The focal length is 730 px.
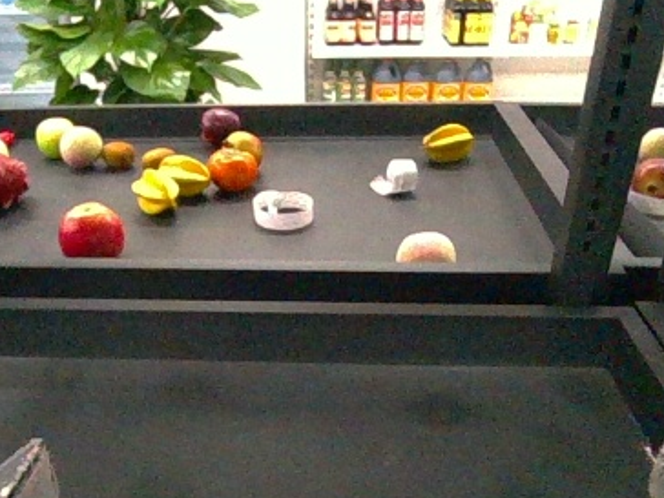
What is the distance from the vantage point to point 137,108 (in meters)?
1.53

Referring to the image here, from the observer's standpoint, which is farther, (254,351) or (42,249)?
(42,249)

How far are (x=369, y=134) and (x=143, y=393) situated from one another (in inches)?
35.16

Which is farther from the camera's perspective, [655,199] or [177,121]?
[177,121]

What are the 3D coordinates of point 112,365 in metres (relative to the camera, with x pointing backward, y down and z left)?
(-0.818, 0.135, 0.255)

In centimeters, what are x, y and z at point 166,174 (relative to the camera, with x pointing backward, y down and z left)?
(-122.5, -12.6, 28.1)

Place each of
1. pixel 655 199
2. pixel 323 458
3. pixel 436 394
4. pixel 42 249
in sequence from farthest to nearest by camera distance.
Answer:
1. pixel 655 199
2. pixel 42 249
3. pixel 436 394
4. pixel 323 458

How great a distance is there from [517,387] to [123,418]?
0.42 metres

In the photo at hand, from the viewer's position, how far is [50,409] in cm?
74.8

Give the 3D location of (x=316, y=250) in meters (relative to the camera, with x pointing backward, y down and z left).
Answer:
(-1.074, 0.004, 0.024)

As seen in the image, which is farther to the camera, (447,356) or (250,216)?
(250,216)

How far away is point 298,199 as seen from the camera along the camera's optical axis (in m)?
1.18

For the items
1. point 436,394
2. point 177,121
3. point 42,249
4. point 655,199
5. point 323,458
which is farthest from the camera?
point 177,121

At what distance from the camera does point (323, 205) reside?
121.6cm

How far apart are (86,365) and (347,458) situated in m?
0.33

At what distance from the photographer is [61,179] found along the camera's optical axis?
1302 mm

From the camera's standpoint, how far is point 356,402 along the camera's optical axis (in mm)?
775

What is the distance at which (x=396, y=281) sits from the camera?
0.89m

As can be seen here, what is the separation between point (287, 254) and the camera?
1.07 m

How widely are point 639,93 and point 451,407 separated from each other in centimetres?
36.4

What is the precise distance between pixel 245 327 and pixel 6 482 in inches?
29.24

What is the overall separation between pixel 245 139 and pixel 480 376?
691 millimetres

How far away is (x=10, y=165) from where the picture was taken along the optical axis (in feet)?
3.94
